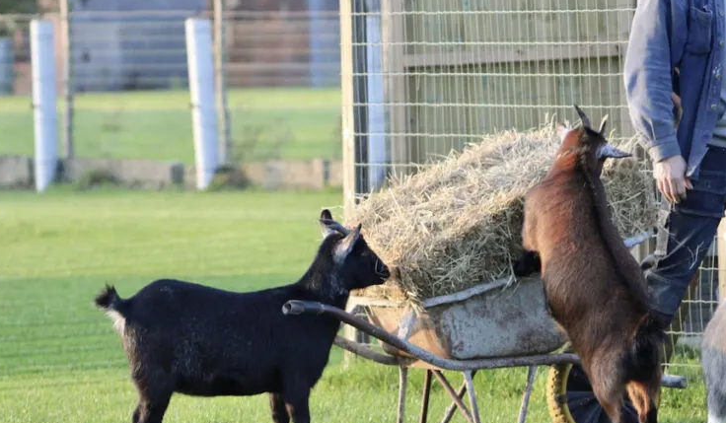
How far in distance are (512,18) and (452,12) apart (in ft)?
1.53

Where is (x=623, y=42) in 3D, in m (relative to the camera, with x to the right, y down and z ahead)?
(1.44, -0.93, 16.08)

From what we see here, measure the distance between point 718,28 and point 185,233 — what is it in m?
20.5

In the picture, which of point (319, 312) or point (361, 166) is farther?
point (361, 166)

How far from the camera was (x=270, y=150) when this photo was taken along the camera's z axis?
155 feet

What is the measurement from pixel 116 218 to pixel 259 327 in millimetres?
22546

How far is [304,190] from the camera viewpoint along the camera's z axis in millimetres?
40487

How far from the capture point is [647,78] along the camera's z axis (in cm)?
1129

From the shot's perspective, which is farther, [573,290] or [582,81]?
[582,81]

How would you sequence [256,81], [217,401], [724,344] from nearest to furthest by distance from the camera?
[724,344] → [217,401] → [256,81]

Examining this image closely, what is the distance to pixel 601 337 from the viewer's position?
10966 mm

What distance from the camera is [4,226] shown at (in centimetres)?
3257

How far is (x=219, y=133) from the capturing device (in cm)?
4644

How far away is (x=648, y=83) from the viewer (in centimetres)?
1129

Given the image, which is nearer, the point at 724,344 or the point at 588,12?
the point at 724,344

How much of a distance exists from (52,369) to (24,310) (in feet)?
14.3

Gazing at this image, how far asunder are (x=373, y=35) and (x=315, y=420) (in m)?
2.93

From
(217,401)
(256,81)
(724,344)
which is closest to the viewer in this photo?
(724,344)

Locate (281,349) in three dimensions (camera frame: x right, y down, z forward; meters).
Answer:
(-0.33, 0.55, 11.71)

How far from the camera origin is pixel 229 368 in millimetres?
11576

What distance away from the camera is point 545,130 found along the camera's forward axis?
13627 mm

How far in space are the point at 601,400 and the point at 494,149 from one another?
2662mm

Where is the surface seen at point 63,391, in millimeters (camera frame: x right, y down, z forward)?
(-1698, 1024, 16614)
